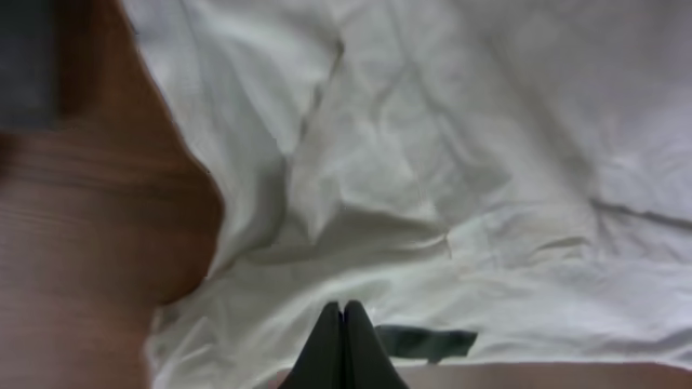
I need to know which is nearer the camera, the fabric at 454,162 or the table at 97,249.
table

